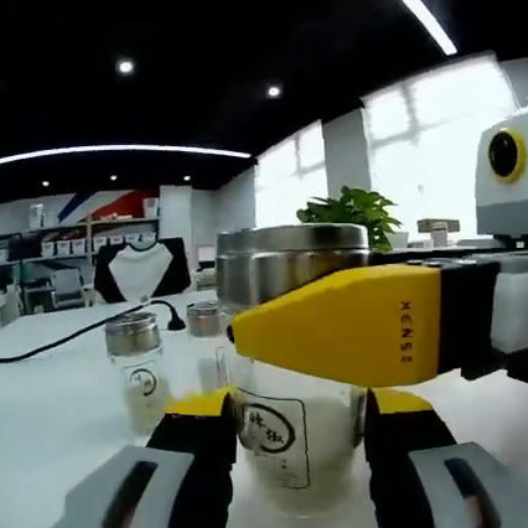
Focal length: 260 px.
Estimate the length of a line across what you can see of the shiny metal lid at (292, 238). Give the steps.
True size ≈ 4.5 cm
Endpoints: (217, 242), (365, 235)
Apparent size = √((365 − 217)² + (242 − 235)²) = 148 px
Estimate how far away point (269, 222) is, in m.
4.129
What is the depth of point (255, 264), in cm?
6.8
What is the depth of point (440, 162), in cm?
201.4
